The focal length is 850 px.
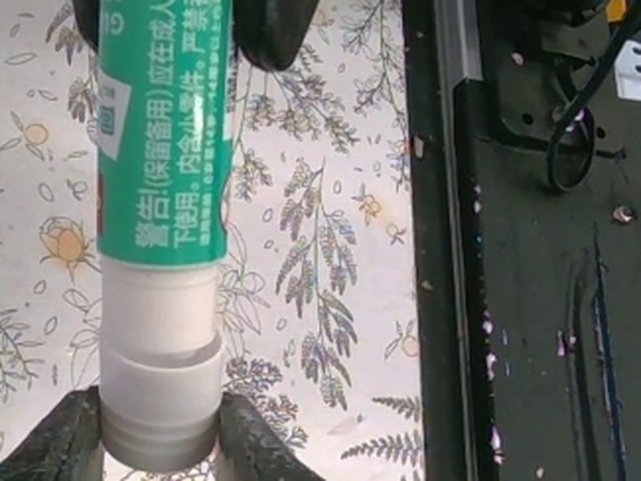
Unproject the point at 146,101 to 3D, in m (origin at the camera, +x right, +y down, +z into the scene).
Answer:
(-0.023, -0.018, 0.111)

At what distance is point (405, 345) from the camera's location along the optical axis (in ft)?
1.203

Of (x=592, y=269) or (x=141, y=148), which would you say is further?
(x=592, y=269)

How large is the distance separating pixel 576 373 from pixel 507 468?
5.8 cm

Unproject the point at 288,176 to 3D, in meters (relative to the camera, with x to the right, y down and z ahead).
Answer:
(-0.015, -0.027, 0.374)

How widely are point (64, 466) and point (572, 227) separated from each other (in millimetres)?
357

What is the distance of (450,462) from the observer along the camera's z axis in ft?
1.200

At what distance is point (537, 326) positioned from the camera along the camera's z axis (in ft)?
1.298

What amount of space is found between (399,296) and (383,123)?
83 millimetres

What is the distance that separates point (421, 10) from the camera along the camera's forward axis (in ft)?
1.453

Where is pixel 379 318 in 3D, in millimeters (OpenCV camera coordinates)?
(23, 33, 367)

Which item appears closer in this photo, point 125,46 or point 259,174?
point 125,46

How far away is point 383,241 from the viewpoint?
1.251 feet

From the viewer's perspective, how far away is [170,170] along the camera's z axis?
11.3 cm

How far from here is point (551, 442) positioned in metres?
0.377

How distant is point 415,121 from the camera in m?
0.418

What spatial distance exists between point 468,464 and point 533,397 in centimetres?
4.1

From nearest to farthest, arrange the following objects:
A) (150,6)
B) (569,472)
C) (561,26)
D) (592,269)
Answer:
(150,6) < (569,472) < (592,269) < (561,26)

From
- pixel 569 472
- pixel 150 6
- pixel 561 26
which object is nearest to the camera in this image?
pixel 150 6

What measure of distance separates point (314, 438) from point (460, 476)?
0.072 meters

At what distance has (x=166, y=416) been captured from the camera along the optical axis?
0.409 feet

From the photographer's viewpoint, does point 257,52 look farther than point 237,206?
No

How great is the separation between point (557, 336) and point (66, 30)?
25.3 centimetres
